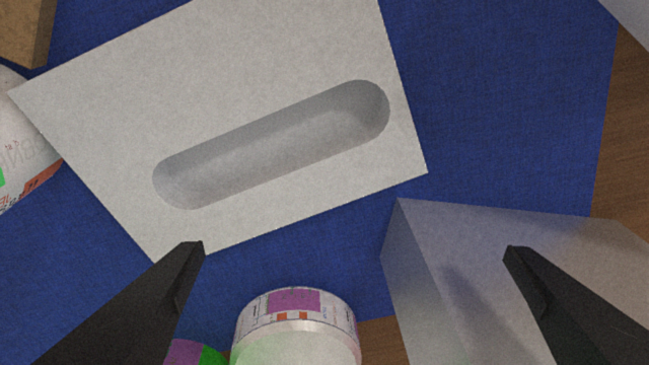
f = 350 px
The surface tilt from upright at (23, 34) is 90 deg.
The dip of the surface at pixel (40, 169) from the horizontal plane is 90 deg.
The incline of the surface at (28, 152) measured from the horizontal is 90 deg.
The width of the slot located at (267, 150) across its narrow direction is 0.030 m.
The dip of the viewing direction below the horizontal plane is 61 deg.
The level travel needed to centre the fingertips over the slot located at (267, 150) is 0.037 m.
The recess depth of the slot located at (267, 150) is 0.018 m.
